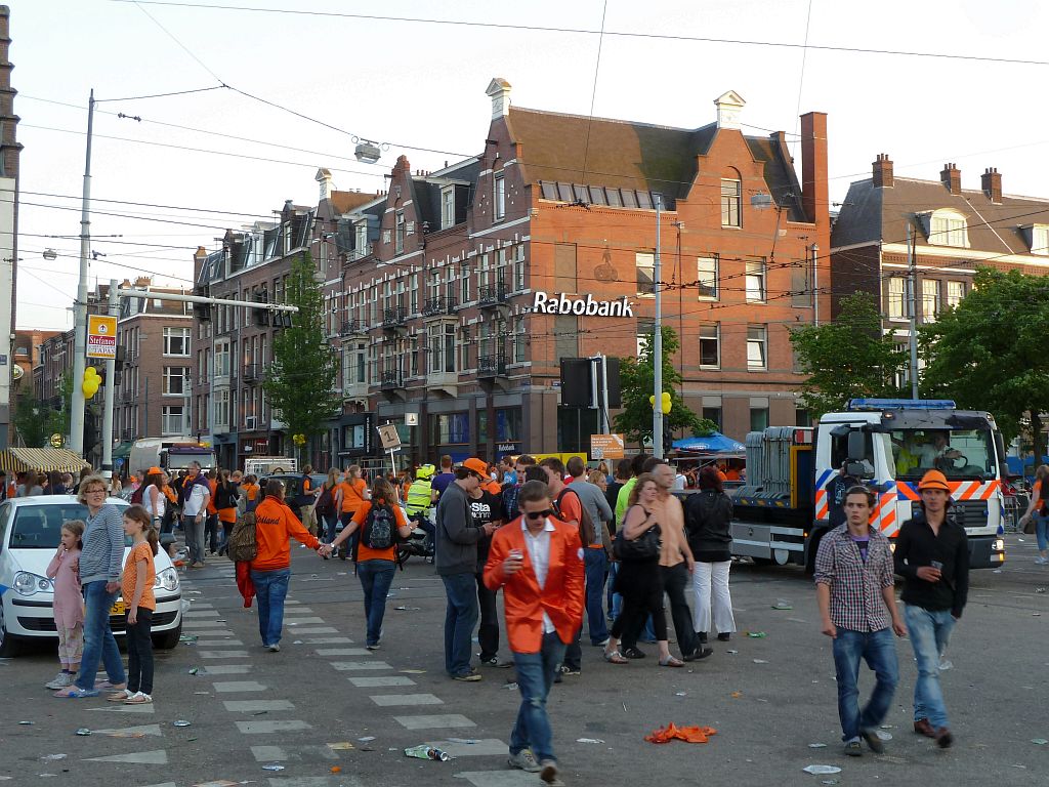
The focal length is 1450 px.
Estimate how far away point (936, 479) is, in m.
9.730
